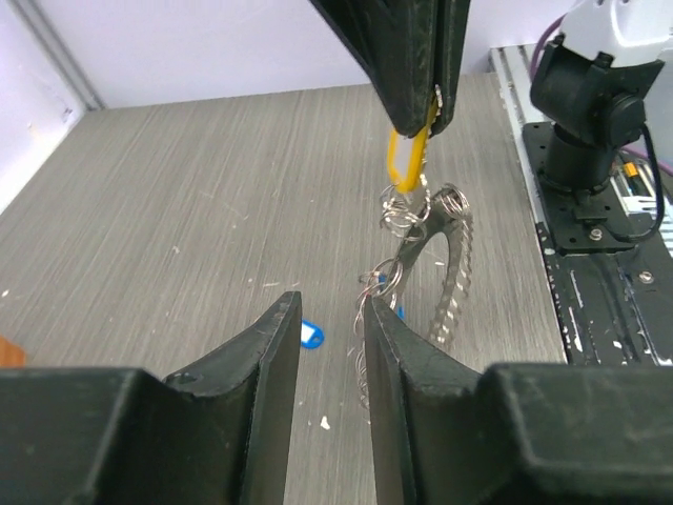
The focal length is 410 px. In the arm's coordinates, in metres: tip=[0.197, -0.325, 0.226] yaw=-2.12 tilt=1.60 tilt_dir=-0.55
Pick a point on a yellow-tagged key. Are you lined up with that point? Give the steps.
Yellow-tagged key: at (405, 152)
Spot straight below the gripper: (389, 459)
Error right in the picture ≈ 0.034 m
Error up in the picture ≈ 0.050 m
Picture right, in the arm's axes = (cos(yaw), sin(yaw)) = (cos(-2.12), sin(-2.12)) = (-0.522, -0.853)
Picture up, in the arm's axes = (-sin(yaw), cos(yaw)) = (0.853, -0.522)
Move = error right · picture right + error up · picture up = 0.034 · (-0.522, -0.853) + 0.050 · (0.853, -0.522) = (0.025, -0.055) m
Goal = tip + move = (0.197, -0.325) + (0.025, -0.055) = (0.222, -0.380) m
Length of the move = √(0.025² + (-0.055)²) = 0.060 m
Lined up (within 0.02 m)? 0.060 ≥ 0.02, so no
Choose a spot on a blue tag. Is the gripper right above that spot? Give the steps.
Blue tag: at (311, 334)
Spot straight below the gripper: (389, 459)
Error right in the picture ≈ -0.063 m
Error up in the picture ≈ 0.108 m
Picture right, in the arm's axes = (cos(yaw), sin(yaw)) = (cos(-2.12), sin(-2.12)) = (-0.522, -0.853)
Picture up, in the arm's axes = (-sin(yaw), cos(yaw)) = (0.853, -0.522)
Move = error right · picture right + error up · picture up = -0.063 · (-0.522, -0.853) + 0.108 · (0.853, -0.522) = (0.125, -0.003) m
Goal = tip + move = (0.197, -0.325) + (0.125, -0.003) = (0.322, -0.328) m
Length of the move = √(0.125² + (-0.003)²) = 0.125 m
Lined up (within 0.02 m)? 0.125 ≥ 0.02, so no
